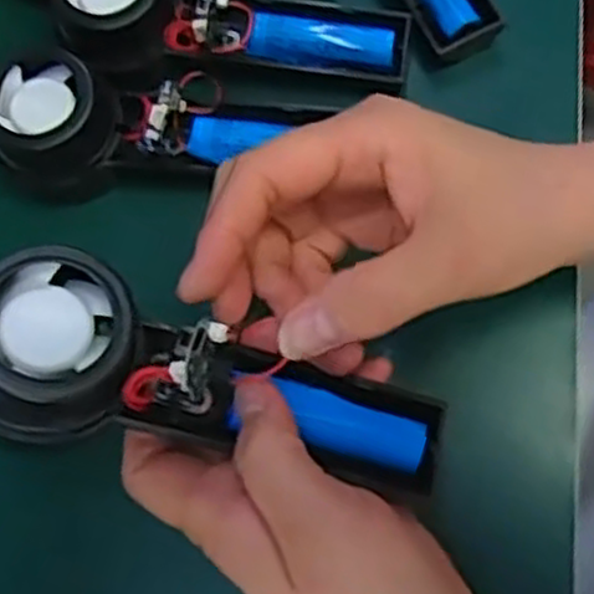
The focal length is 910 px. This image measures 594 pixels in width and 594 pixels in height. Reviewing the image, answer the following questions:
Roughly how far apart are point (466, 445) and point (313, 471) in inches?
5.98

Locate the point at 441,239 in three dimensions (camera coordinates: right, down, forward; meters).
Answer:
(0.044, -0.018, 0.276)

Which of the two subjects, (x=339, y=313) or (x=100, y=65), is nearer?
(x=339, y=313)

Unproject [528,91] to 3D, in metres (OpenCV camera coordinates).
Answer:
(0.110, -0.098, 0.420)

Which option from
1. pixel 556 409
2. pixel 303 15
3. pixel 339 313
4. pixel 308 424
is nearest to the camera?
pixel 339 313

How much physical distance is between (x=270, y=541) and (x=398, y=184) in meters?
0.112

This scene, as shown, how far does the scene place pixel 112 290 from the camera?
27.9cm

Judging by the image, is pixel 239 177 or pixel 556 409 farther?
pixel 556 409

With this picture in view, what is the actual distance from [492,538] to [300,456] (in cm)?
15.2

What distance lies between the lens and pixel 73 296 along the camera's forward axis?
28.3 cm

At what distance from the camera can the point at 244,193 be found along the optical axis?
0.281 meters

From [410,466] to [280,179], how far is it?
0.108 meters

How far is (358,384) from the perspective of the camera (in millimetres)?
316

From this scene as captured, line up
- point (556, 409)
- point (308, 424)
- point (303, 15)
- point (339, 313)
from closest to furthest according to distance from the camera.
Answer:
1. point (339, 313)
2. point (308, 424)
3. point (556, 409)
4. point (303, 15)

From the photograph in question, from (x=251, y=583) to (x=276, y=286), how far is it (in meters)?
0.095

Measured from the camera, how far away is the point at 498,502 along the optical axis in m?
0.392

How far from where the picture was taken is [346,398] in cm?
31.3

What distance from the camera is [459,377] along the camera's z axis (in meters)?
0.411

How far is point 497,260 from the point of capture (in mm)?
280

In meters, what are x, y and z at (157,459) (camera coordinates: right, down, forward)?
(-0.045, 0.052, 0.302)

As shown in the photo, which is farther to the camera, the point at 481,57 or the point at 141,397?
the point at 481,57

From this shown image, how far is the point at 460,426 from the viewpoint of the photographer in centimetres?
41.1

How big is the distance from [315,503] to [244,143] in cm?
18.7
